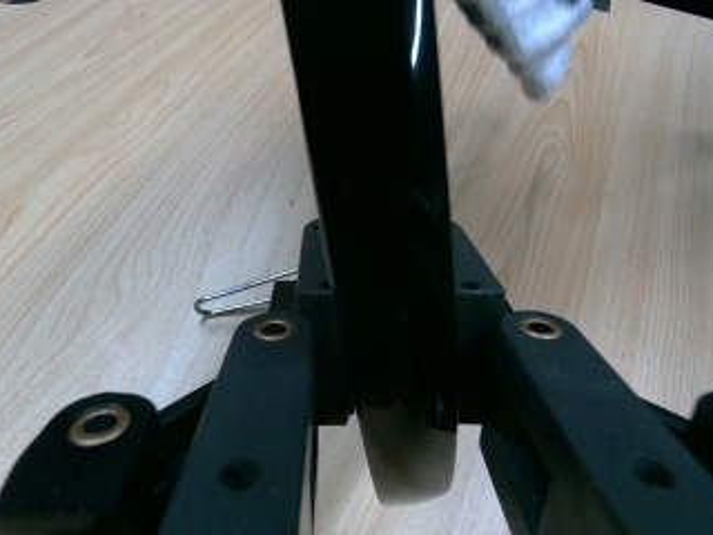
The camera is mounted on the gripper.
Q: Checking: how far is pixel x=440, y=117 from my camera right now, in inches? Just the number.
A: 2.6
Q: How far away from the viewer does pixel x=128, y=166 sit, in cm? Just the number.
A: 26.0
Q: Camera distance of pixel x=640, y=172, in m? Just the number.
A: 0.293
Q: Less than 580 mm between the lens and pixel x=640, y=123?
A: Yes
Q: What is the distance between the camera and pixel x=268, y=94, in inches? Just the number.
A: 12.0
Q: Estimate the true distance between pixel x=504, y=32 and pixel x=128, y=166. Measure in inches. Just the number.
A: 8.2
